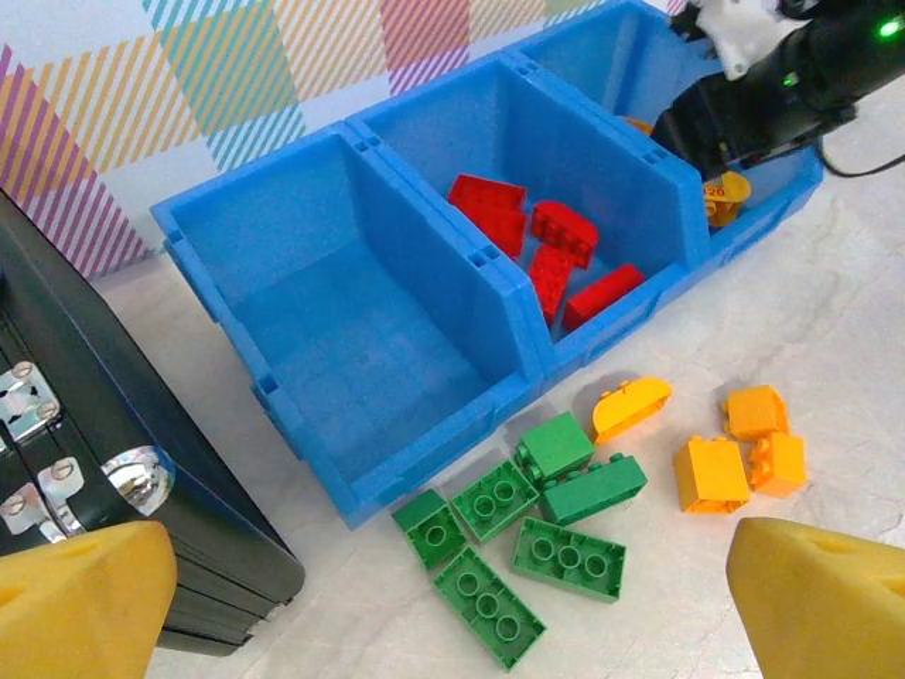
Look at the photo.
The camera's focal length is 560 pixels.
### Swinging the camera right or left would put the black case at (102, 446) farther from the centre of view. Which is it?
right

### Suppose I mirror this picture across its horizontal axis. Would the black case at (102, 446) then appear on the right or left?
left

